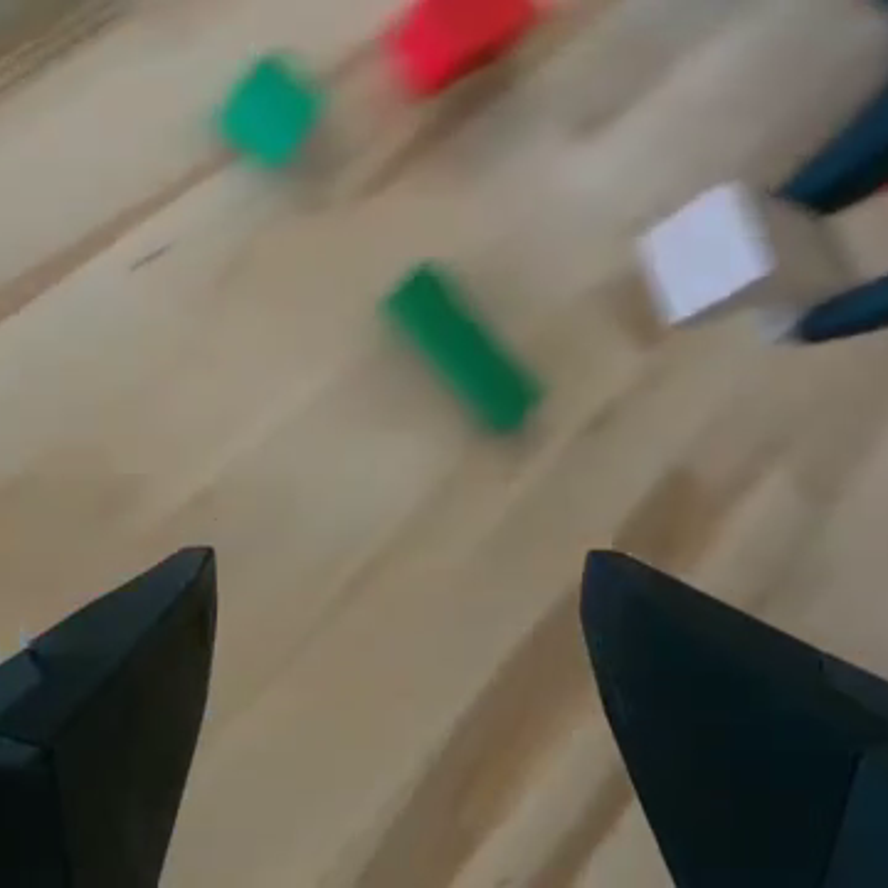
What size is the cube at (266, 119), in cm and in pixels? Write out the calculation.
Real span ≈ 3.7 cm
Edges: (248, 153), (297, 67)
Apparent span = sqrt((297 - 248)^2 + (153 - 67)^2) = 99 px
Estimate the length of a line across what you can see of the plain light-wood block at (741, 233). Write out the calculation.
Real span ≈ 3.4 cm
Edges: (734, 182), (752, 307)
Apparent span = sqrt((752 - 734)^2 + (307 - 182)^2) = 126 px
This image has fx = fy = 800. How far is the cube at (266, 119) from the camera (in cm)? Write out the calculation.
Depth = focal length * real span / apparent span = 800 * 3.7 / 99 = 29.9 cm
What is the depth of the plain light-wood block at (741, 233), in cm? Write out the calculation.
Depth = focal length * real span / apparent span = 800 * 3.4 / 126 = 21.6 cm
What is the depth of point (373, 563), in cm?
31.4
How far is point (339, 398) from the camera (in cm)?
31.7
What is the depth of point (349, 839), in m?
0.297
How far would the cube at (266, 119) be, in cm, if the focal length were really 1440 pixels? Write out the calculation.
Depth = focal length * real span / apparent span = 1440 * 3.7 / 99 = 53.8 cm
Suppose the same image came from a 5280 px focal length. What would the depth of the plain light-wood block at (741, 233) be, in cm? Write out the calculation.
Depth = focal length * real span / apparent span = 5280 * 3.4 / 126 = 142.5 cm
